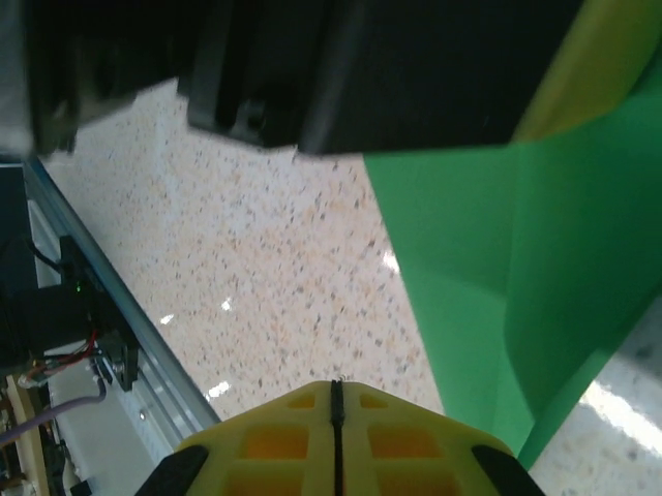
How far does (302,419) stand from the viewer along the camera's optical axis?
2.84 inches

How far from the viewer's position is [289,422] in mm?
71

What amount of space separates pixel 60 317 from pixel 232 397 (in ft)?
0.783

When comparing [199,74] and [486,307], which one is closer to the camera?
[199,74]

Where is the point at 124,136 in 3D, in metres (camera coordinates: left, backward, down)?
(0.153, -0.296, -0.085)

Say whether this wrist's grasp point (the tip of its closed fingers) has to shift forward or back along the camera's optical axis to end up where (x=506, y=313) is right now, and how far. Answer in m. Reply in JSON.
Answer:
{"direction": "forward", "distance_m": 0.023}

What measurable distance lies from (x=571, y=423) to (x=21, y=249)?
2.605 feet

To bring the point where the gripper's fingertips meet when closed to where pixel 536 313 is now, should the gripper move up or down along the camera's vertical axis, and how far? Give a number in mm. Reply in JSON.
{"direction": "up", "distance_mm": 18}

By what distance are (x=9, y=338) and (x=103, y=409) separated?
0.202 metres

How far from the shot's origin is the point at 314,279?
17.4 centimetres

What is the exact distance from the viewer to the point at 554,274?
0.343 feet

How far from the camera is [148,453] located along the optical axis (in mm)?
399

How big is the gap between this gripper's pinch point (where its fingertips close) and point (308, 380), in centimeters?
10.2

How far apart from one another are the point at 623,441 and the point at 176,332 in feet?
0.886

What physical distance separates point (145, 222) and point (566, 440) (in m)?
0.286

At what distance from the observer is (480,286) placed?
0.395 feet

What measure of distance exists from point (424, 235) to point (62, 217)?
0.505m

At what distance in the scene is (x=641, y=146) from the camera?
0.283 feet

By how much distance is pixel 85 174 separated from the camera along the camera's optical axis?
1.256 feet

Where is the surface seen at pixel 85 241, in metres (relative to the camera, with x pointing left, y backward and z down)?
(0.265, -0.431, -0.012)

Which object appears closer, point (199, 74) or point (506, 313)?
point (199, 74)

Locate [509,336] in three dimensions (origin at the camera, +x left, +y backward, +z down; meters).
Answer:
(-0.051, -0.117, 0.024)

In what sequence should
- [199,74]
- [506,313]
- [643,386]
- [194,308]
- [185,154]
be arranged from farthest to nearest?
1. [194,308]
2. [185,154]
3. [506,313]
4. [643,386]
5. [199,74]

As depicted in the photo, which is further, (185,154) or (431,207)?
(185,154)

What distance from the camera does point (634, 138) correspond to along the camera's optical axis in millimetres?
87

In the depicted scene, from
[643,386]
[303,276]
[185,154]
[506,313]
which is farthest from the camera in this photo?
[185,154]

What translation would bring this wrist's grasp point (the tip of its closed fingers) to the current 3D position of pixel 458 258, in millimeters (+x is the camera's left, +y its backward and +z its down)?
(-37, -31, -33)
